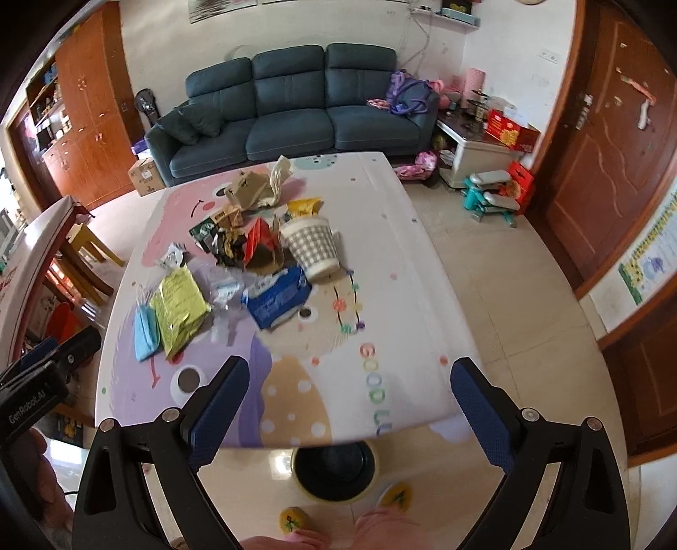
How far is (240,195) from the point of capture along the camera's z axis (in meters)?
0.48

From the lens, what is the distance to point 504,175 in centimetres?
160.7

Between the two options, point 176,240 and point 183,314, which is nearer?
point 183,314

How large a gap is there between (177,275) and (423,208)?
1613mm

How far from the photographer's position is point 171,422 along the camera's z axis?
0.205ft

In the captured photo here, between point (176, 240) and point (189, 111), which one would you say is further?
point (189, 111)

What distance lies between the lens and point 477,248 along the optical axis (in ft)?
4.84

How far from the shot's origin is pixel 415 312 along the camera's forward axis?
386 mm

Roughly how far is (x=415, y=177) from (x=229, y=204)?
162.1 centimetres

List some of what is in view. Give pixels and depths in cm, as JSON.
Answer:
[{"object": "round dark bin", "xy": [333, 470], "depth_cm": 75.0}]

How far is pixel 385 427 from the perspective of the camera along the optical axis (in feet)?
0.95

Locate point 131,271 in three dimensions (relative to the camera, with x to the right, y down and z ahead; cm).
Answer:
(-47.3, -4.1, 42.6)

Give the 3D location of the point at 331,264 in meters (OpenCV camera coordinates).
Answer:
(-0.023, -0.038, 0.383)

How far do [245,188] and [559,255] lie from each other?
82.53 inches

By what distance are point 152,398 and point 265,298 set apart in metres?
0.25

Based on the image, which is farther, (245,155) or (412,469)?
(245,155)

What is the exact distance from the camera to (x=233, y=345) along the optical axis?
0.35 meters

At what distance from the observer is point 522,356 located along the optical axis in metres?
1.04
